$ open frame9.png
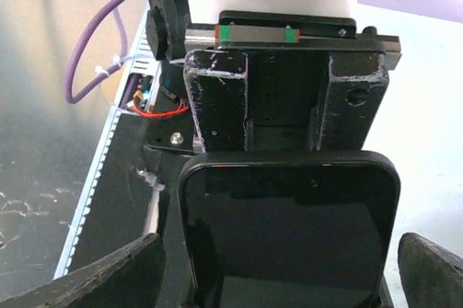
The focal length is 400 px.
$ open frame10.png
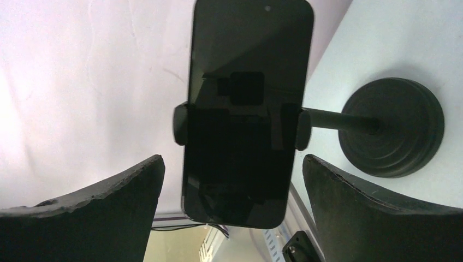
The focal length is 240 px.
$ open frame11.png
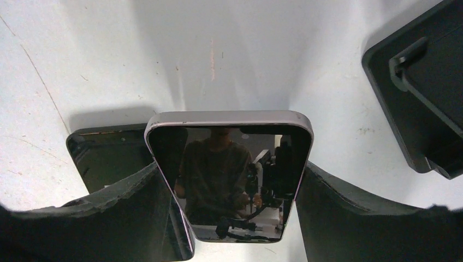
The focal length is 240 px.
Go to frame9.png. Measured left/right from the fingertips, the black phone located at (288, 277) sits 0.003 m right.
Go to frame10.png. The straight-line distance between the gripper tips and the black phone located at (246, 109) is 0.033 m.
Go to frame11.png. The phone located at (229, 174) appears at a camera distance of 0.117 m.
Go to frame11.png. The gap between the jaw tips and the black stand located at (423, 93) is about 0.105 m.
